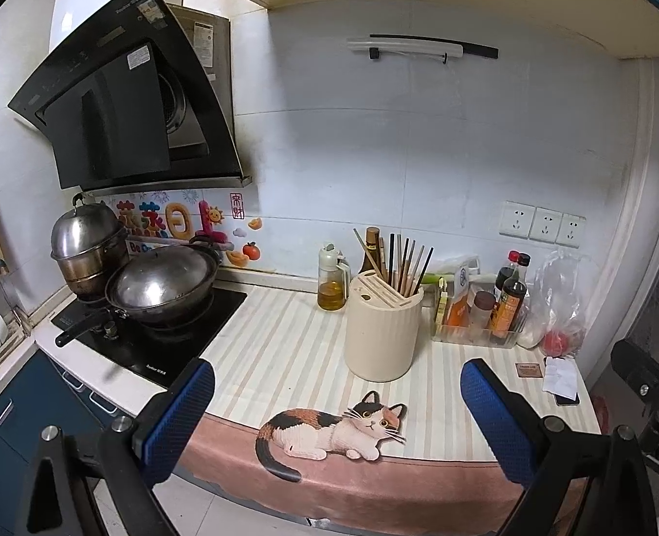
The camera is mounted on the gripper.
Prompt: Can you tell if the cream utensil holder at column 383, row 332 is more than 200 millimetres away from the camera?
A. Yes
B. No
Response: A. Yes

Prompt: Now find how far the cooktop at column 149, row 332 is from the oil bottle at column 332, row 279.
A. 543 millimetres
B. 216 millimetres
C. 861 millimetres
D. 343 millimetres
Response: A. 543 millimetres

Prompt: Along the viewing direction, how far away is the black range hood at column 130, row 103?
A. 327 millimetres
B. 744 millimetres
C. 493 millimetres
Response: C. 493 millimetres

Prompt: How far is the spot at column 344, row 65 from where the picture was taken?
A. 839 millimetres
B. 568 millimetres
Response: B. 568 millimetres

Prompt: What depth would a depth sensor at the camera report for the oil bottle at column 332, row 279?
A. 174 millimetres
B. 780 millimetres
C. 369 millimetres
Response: B. 780 millimetres

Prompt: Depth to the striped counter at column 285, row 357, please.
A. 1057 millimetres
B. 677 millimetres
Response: B. 677 millimetres

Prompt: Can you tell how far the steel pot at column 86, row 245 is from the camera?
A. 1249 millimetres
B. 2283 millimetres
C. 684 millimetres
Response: C. 684 millimetres

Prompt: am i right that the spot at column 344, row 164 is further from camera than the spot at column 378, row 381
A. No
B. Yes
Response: B. Yes

